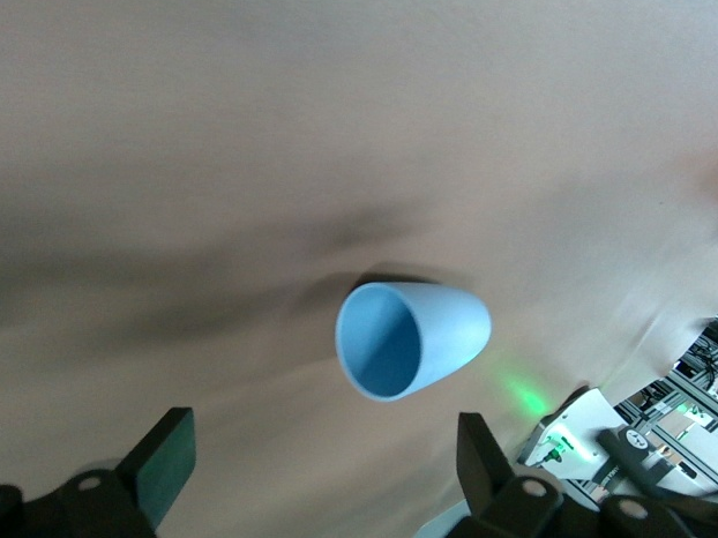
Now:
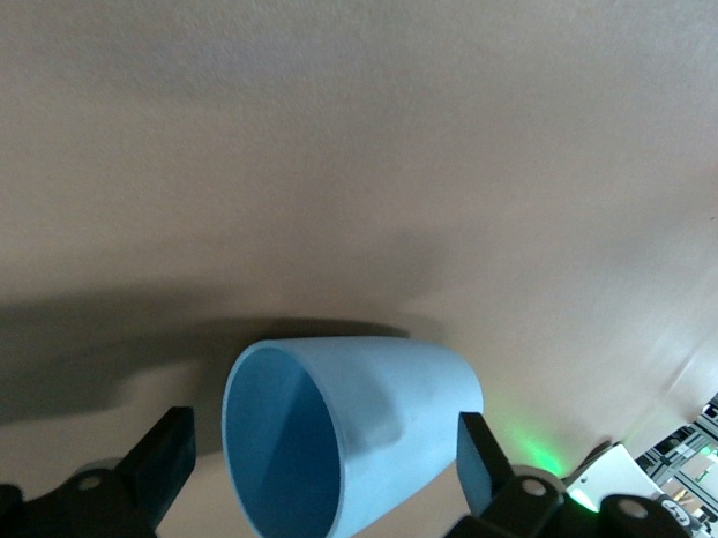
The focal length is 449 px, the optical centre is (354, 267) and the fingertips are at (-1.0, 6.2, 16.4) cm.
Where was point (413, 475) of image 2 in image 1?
[450, 364]
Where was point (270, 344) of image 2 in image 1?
[378, 285]
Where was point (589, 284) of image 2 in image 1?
[565, 252]
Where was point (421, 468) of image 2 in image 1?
[454, 358]
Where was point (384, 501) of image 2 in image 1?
[436, 375]
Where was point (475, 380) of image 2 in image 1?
[487, 318]
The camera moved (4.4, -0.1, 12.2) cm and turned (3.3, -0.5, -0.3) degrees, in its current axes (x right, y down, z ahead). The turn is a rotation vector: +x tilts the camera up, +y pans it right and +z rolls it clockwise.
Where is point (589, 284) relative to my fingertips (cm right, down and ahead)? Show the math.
Same point in image 1: (565, 252)
Lens distortion: small
Corrected for the turn = (565, 252) rotated by (-3.3, 0.5, 0.3) degrees = (570, 279)
Disparity in x = 570 - 589 = -19 px
Pixels from centre = 570 - 354 = 216 px
Depth = (focal length · move right - pixels from centre · move ahead) / disparity = (449 · 4.4 - 216 · 12.2) / (-19) = (1975.6 - 2635.2) / (-19) = -659.6 / (-19) = 34.7 cm
Right of the camera ≈ 18.3 cm
Down from the camera ≈ 1.4 cm
Offset = (right, down, depth) - fingertips = (18.3, 1.4, 34.7) - (-1.0, 6.2, 16.4) = (19.3, -4.8, 18.3) cm
If I closed now, would that point be between the fingertips? no
